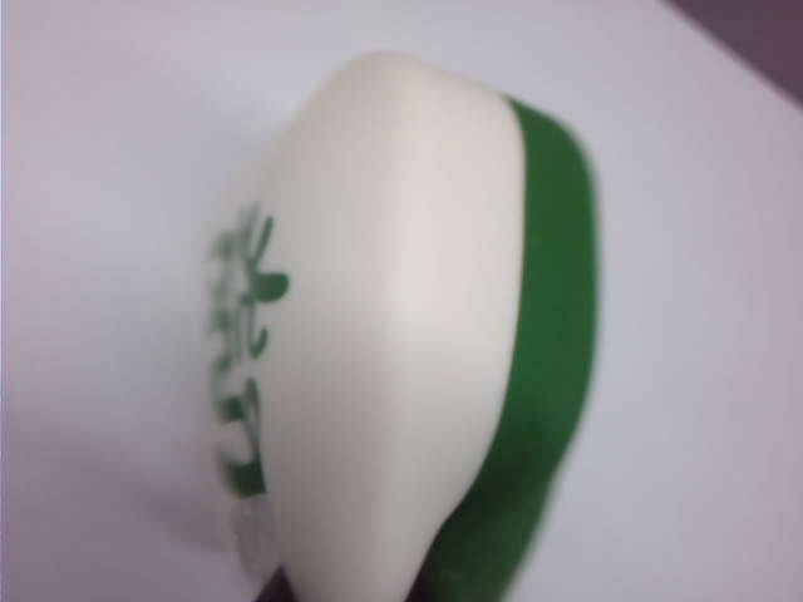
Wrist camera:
From the hand camera, give the foam mahjong at (402,314)'s vertical offset from the gripper centerline.
=> To bring the jaws onto the foam mahjong at (402,314) vertically in the wrist view, the gripper should travel 0.040 meters up.
How far apart sideways are the gripper tips and the foam mahjong at (402,314), and in what direction?
=> With respect to the gripper tips, the lateral displacement of the foam mahjong at (402,314) is 0.008 meters right.
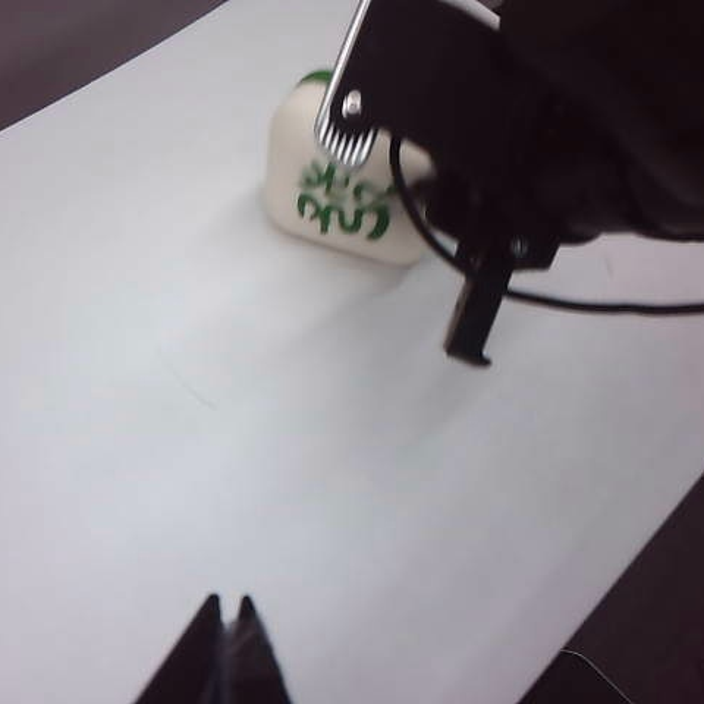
How far apart sideways are the gripper tips and the foam mahjong at (317,184), and in what direction?
=> With respect to the gripper tips, the lateral displacement of the foam mahjong at (317,184) is 0.020 meters right.
